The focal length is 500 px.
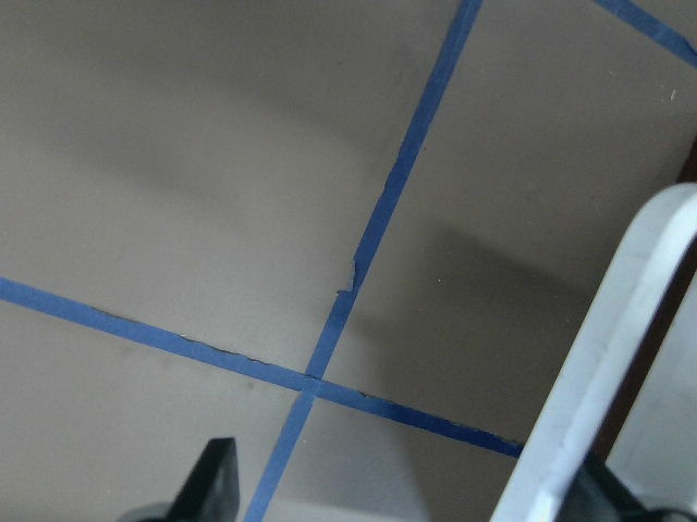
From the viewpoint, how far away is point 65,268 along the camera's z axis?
0.232m

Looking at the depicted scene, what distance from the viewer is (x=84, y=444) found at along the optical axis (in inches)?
9.87

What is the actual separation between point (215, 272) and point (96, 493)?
0.131 meters

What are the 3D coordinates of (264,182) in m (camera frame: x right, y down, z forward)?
(-0.044, -0.036, 0.242)

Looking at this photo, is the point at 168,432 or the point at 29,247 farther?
the point at 168,432

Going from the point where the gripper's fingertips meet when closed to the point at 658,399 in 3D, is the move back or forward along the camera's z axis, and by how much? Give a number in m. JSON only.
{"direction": "forward", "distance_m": 0.037}

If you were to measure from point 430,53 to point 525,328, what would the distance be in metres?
0.159

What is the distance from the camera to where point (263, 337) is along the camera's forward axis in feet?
0.847

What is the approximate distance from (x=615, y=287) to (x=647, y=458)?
0.275 ft

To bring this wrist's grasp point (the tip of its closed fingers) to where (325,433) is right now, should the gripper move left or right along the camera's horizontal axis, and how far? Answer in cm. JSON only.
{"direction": "left", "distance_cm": 2.7}

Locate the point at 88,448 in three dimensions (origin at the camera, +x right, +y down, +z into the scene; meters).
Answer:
(-0.133, 0.096, 0.252)

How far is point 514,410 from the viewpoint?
0.980ft

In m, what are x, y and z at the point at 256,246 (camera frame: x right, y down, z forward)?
(-0.048, -0.006, 0.248)

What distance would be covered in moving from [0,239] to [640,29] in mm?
333

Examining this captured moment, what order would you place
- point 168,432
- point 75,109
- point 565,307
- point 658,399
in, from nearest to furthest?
point 658,399 → point 75,109 → point 168,432 → point 565,307

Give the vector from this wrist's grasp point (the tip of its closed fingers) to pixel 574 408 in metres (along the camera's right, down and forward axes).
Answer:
(0.054, -0.015, -0.011)

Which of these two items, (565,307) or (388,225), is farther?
(565,307)

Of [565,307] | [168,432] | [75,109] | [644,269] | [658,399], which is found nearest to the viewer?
[644,269]

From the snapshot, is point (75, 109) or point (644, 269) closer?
point (644, 269)

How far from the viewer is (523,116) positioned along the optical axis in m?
0.262

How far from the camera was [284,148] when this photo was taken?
24.1 cm

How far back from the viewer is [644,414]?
0.196 m

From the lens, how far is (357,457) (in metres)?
0.284

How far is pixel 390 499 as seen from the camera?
0.294 metres

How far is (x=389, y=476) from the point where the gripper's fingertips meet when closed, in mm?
147

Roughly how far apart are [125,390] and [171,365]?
25 millimetres

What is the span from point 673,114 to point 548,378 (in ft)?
0.545
